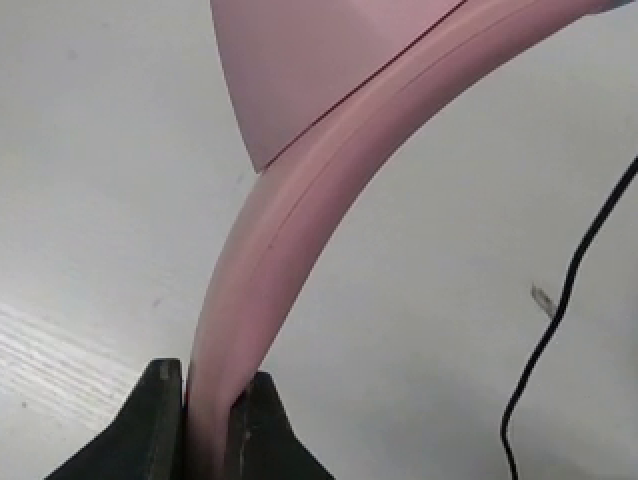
- I'd like the distance from the camera to the point at <627, 281>.
- roughly 59.5 cm
- I'd like the distance from the camera to the point at <219, 159>.
- roughly 56.6 cm
- I'd like the distance from the camera to the point at <415, 15>.
- roughly 11.3 cm
- I'd like the distance from the camera to the point at <85, 181>.
- roughly 54.4 cm
- I'd like the distance from the camera to the point at <317, 43>.
- roughly 11.7 cm
